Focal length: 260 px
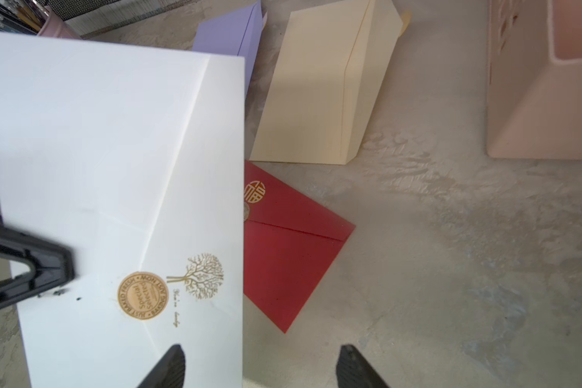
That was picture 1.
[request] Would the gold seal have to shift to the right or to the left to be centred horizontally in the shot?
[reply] right
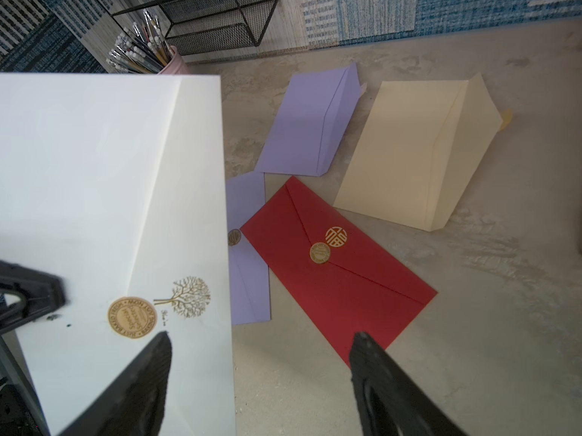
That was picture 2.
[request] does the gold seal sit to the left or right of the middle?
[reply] left
